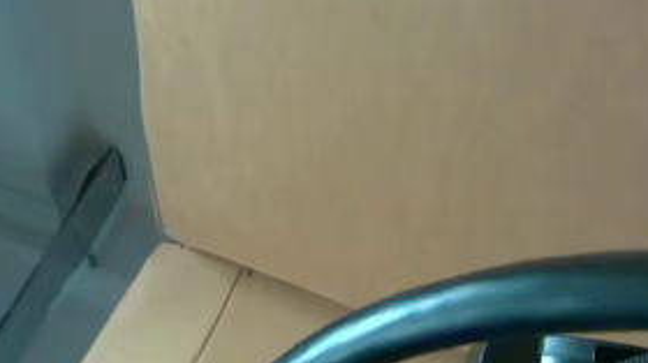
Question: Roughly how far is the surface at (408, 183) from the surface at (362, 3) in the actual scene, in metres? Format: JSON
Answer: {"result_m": 0.222}

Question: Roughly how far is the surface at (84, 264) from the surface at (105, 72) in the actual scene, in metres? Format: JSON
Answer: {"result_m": 1.324}

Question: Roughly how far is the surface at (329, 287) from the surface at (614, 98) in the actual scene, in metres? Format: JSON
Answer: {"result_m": 0.509}

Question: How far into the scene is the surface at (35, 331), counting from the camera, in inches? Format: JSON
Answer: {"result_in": 168.5}

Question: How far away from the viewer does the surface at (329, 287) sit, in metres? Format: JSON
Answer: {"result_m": 1.012}

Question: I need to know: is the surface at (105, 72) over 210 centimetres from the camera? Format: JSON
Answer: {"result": true}

